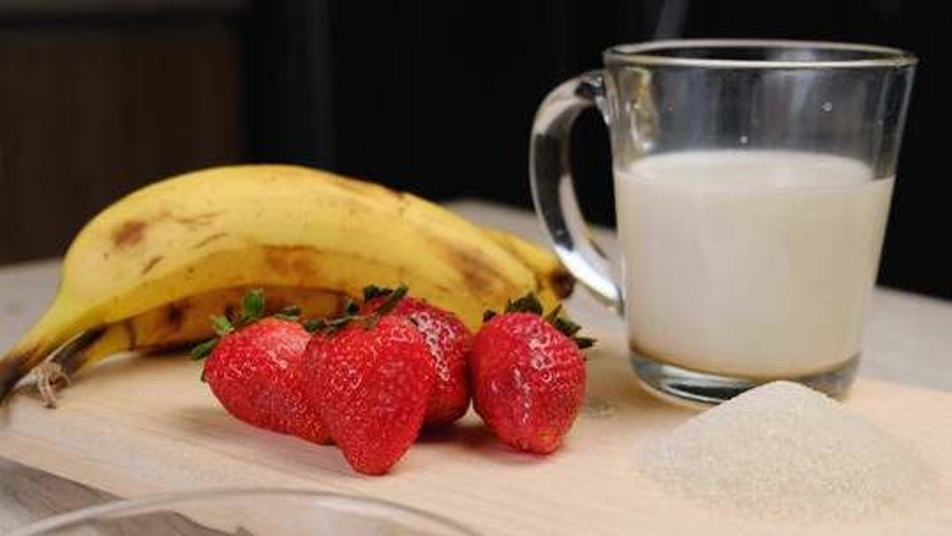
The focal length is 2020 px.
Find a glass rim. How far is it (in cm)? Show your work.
Pixel: (654, 46)
Edge pixels: (605, 50), (915, 57)
Apparent size = sqrt((915 - 605)**2 + (57 - 50)**2) = 310 px
Real size ~ 8.4 cm
Depth = focal length * real size / apparent size = 2020 * 8.4 / 310 = 54.7 cm
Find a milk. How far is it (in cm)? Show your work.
Pixel: (750, 260)
Edge pixels: (626, 260), (877, 256)
Apparent size = sqrt((877 - 626)**2 + (260 - 256)**2) = 251 px
Real size ~ 6.6 cm
Depth = focal length * real size / apparent size = 2020 * 6.6 / 251 = 53.1 cm
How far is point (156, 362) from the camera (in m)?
0.575
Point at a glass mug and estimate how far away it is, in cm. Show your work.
Pixel: (732, 203)
Edge pixels: (718, 401), (743, 41)
Apparent size = sqrt((743 - 718)**2 + (401 - 41)**2) = 361 px
Real size ~ 9.6 cm
Depth = focal length * real size / apparent size = 2020 * 9.6 / 361 = 53.7 cm
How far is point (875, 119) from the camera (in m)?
0.533
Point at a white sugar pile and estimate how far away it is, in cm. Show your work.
Pixel: (787, 459)
Edge pixels: (646, 448), (924, 469)
Apparent size = sqrt((924 - 646)**2 + (469 - 448)**2) = 279 px
Real size ~ 6.6 cm
Depth = focal length * real size / apparent size = 2020 * 6.6 / 279 = 47.8 cm
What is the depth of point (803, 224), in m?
0.523
